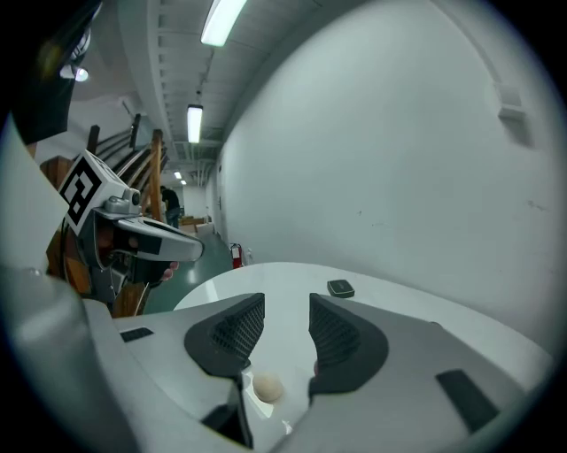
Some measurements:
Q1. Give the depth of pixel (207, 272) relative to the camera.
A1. Somewhere near 1879 millimeters.

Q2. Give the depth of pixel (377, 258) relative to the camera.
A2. Somewhere near 443 millimeters.

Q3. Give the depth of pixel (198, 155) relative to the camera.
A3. Somewhere near 3108 millimeters.

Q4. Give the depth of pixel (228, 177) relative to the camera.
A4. Somewhere near 2228 millimeters.

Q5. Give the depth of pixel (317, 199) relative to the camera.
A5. Somewhere near 661 millimeters.

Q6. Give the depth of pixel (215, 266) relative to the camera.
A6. Somewhere near 2063 millimeters.

